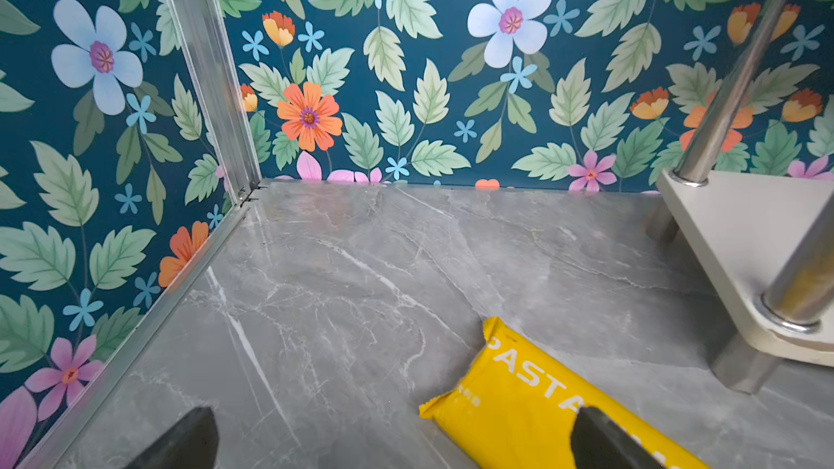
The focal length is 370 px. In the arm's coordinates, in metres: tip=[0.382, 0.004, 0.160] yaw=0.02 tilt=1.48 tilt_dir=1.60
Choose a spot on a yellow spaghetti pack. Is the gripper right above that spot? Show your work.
Yellow spaghetti pack: pixel (507, 412)
Spot straight below the gripper: below the image
Gap right in the image ≈ 0.064 m
Gap up in the image ≈ 0.080 m
Image right, in the arm's axes = (cos(yaw), sin(yaw)) = (cos(0.02), sin(0.02)) = (1.000, 0.020)
Image up, in the arm's axes = (-sin(yaw), cos(yaw)) = (-0.020, 1.000)
Move = gap right · image right + gap up · image up = 0.064 · (1.000, 0.020) + 0.080 · (-0.020, 1.000) = (0.062, 0.081) m
New position = tip + move = (0.382, 0.004) + (0.062, 0.081) = (0.444, 0.085) m
Length of the move = √(0.062² + 0.081²) = 0.102 m
Lined up (within 0.02 m)? 0.102 ≥ 0.02, so no
